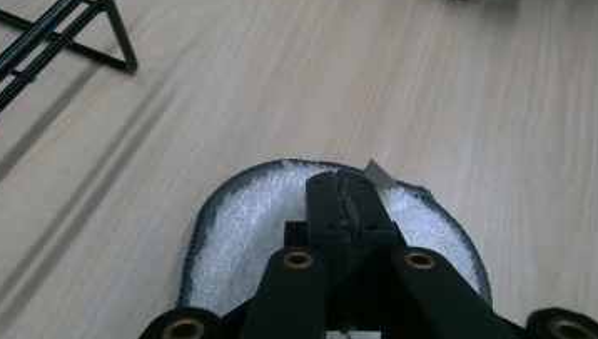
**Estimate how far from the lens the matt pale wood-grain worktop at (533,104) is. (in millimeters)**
Approx. 169 mm.

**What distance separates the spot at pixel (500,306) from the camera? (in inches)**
Approx. 4.7 in.

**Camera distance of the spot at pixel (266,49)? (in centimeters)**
Approx. 16.8 cm.

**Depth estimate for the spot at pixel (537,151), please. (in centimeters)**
Approx. 15.7 cm.

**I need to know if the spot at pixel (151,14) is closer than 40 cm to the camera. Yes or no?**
Yes.

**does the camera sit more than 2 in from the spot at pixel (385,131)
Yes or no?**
Yes.

